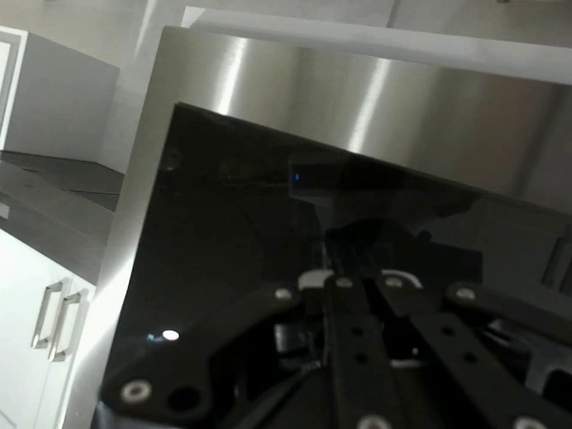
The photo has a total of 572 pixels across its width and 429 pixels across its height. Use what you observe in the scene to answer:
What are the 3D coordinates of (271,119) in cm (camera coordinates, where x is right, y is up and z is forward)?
(-1.2, 8.0, 36.7)

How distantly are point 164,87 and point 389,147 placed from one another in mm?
226

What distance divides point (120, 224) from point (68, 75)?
0.972 metres

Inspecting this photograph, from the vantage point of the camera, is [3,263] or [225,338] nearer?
[225,338]

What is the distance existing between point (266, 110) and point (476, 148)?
16.6 centimetres

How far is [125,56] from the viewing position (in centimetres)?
131.7

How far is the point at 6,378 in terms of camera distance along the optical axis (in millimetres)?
712

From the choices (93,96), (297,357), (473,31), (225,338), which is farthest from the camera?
(93,96)

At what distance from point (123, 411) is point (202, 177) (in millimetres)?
318

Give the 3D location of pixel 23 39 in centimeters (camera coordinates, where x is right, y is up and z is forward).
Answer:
(-65.9, 44.0, 106.7)

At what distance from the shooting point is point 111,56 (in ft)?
4.412

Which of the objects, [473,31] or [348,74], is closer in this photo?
[348,74]

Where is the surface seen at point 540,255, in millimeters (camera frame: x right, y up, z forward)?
(158, -26, 282)

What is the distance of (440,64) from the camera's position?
0.322 m

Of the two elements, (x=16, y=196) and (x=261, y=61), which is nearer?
(x=261, y=61)

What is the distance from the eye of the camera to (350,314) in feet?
0.346

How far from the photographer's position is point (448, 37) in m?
0.334

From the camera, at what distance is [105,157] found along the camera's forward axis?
132.2cm

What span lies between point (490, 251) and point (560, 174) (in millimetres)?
63

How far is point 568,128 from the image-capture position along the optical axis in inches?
11.03

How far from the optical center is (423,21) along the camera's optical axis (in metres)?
0.902

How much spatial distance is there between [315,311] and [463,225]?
8.28 inches

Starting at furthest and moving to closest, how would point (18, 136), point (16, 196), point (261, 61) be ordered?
point (18, 136) → point (16, 196) → point (261, 61)
